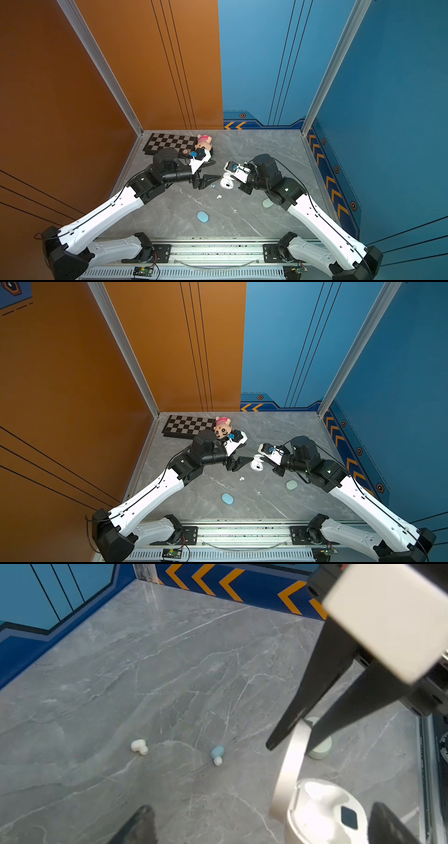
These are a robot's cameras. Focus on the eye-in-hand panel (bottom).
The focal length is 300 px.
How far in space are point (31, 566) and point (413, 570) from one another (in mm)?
706

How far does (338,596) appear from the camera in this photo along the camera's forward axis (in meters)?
0.069

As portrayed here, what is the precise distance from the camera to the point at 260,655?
1.957ft

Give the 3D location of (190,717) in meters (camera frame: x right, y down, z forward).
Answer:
(-0.053, 0.017, 0.524)

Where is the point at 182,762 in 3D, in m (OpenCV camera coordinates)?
(-0.058, 0.077, 0.476)

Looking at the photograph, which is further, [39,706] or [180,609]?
[180,609]

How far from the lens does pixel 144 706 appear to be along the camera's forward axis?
546 mm

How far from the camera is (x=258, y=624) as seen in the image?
0.656 metres

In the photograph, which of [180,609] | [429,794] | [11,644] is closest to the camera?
[429,794]

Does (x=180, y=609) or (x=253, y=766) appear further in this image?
(x=180, y=609)

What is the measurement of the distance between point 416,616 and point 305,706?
93 mm

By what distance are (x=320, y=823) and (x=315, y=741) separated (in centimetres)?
3.5

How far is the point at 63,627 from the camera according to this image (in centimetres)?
69.5

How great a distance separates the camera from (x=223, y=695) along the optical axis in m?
0.545

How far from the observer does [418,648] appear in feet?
0.204

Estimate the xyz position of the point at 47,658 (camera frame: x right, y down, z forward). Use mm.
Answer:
(-343, -91, 638)

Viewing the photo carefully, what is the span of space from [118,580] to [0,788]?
0.516 m

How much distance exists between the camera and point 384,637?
0.216ft

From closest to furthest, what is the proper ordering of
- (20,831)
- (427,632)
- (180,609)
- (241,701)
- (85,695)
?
1. (427,632)
2. (20,831)
3. (241,701)
4. (85,695)
5. (180,609)

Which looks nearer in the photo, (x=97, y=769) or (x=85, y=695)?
(x=97, y=769)

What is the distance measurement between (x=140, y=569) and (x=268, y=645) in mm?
459

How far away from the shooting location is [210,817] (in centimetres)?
42.7
